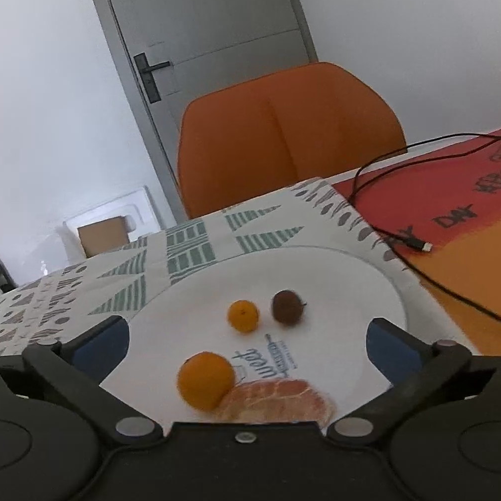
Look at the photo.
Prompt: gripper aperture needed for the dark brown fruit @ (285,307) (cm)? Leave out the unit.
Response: 2.4

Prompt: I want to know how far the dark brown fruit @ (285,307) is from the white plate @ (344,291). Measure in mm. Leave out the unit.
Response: 44

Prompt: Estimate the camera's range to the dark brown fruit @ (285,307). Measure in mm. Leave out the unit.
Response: 266

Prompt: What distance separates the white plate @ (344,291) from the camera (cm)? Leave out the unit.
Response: 25.7

